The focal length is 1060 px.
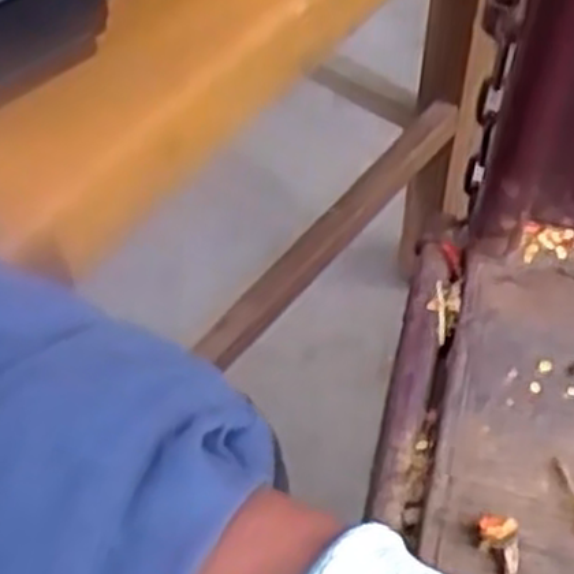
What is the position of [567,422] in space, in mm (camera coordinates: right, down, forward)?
(98, 47, 363)

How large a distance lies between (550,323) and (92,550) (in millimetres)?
201

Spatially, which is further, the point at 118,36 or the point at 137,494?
the point at 118,36

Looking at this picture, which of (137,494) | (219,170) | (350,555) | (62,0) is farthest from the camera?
(219,170)

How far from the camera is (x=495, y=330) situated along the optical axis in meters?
0.38

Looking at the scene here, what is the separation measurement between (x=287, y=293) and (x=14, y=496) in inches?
15.07

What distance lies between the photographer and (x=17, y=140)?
43.2cm

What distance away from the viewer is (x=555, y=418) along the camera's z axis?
364mm

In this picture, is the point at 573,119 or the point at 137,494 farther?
the point at 573,119

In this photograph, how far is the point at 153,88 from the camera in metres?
0.43

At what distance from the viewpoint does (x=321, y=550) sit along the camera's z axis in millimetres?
230

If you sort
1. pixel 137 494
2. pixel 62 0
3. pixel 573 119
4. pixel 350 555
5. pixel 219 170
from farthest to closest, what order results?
1. pixel 219 170
2. pixel 62 0
3. pixel 573 119
4. pixel 137 494
5. pixel 350 555

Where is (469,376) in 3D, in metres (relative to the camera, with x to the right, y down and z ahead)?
(0.065, 0.032, 0.374)

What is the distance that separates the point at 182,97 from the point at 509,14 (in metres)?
0.17

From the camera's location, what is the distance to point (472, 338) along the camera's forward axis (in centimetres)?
38.5

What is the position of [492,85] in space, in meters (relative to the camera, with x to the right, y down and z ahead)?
(0.069, -0.068, 0.358)

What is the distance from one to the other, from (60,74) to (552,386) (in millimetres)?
235

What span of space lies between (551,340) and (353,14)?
195 millimetres

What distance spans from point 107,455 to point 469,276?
0.18 metres

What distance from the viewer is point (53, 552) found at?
0.26m

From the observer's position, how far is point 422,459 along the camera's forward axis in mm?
360

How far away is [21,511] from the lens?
260 mm

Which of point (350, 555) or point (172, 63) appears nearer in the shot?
point (350, 555)
